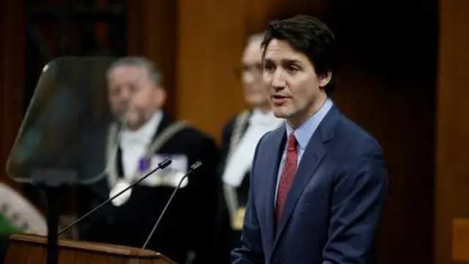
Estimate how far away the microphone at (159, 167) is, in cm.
656.2
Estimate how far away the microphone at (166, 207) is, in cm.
664.8
